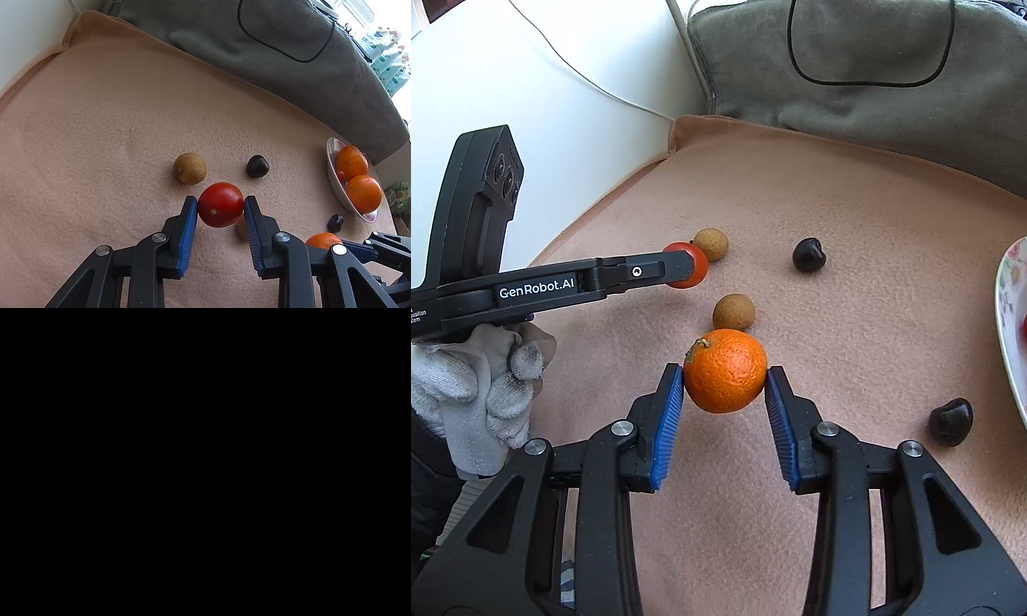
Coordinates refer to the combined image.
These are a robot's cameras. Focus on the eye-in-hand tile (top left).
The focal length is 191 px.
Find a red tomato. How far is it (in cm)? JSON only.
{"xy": [220, 208], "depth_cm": 11.5}
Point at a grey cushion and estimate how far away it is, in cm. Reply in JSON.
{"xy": [198, 8], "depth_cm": 22.5}
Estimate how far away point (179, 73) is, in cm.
24.8
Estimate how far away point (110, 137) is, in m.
0.146
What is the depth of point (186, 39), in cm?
26.0
